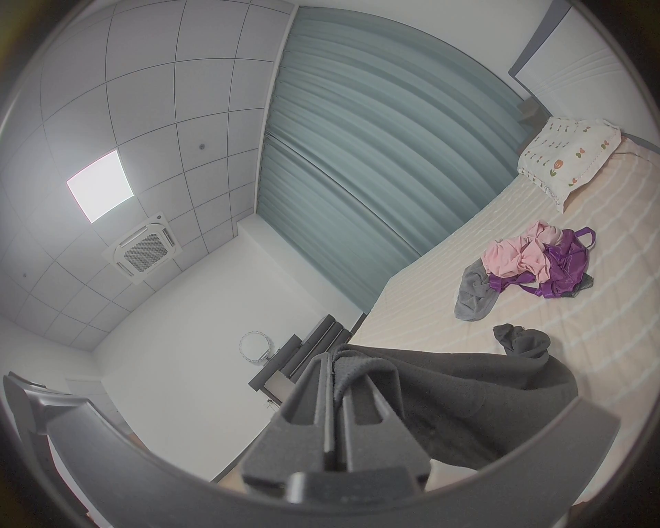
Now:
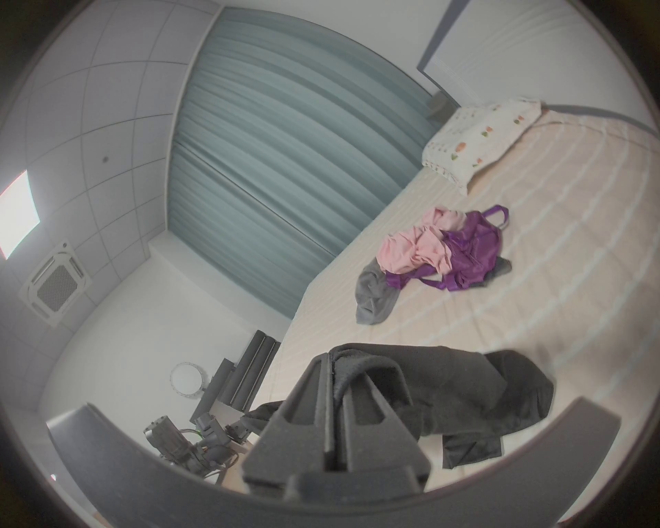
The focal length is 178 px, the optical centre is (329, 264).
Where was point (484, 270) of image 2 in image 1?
[573, 282]
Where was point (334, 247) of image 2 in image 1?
[421, 246]
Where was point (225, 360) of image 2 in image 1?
[294, 336]
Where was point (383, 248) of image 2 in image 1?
[491, 252]
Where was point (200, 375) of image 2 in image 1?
[267, 345]
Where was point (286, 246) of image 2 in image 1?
[371, 239]
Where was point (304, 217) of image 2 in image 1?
[393, 213]
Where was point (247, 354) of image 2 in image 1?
[315, 335]
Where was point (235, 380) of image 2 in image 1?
[299, 355]
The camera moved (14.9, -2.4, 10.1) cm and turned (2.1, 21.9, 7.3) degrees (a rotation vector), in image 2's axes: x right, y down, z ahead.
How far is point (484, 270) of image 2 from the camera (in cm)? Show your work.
Match in image 1: (573, 282)
Lens distortion: too large to triangulate
Depth: about 27.9 cm
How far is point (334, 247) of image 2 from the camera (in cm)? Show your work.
Match in image 1: (421, 246)
Lens distortion: too large to triangulate
Depth: about 190.4 cm
